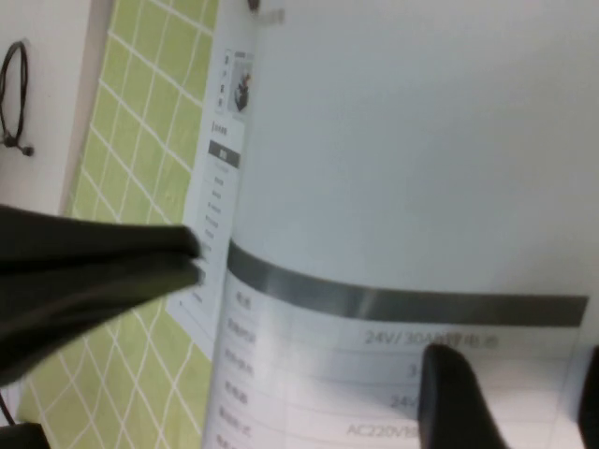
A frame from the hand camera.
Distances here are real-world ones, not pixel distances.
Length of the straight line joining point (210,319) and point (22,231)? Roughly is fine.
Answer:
about 18 centimetres
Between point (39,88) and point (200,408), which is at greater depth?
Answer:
point (39,88)
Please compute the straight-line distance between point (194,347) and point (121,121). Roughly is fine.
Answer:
about 18 centimetres
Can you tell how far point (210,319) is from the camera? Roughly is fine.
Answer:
about 32 centimetres
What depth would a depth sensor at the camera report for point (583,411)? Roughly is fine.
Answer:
about 12 centimetres
